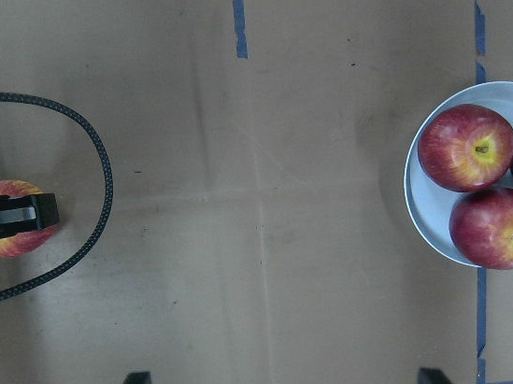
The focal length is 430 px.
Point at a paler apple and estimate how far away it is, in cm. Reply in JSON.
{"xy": [466, 145], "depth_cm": 36.8}
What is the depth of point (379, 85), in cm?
42.8
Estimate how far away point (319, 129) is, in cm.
43.3
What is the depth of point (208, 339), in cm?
46.4
